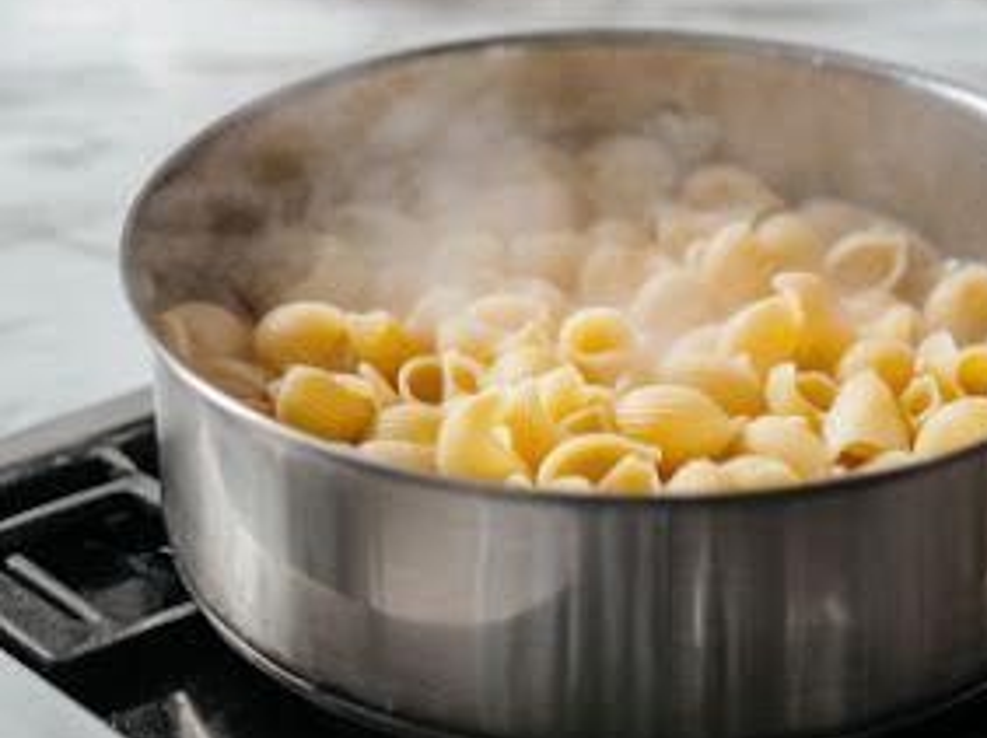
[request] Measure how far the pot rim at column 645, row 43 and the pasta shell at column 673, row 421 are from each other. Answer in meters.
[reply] 0.175
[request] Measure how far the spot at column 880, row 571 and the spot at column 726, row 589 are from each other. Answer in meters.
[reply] 0.037
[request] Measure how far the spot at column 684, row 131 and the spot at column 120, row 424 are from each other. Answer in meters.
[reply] 0.191
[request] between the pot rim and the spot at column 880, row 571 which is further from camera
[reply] pot rim
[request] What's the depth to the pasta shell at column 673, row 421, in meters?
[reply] 1.005
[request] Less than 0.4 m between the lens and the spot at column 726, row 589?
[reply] no
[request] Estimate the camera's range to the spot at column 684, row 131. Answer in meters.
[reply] 1.191
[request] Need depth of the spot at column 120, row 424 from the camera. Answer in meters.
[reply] 1.119
